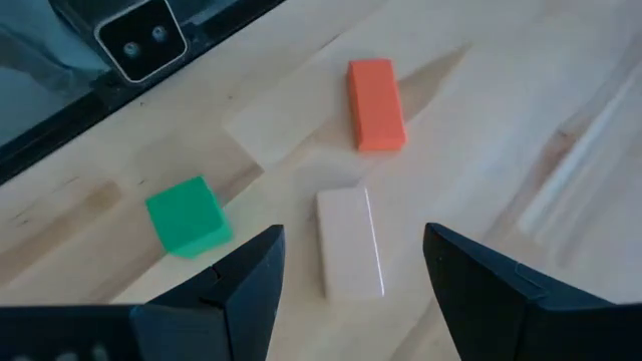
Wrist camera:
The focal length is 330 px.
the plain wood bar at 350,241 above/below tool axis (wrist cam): 0.04 m down
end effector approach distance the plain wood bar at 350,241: 0.06 m
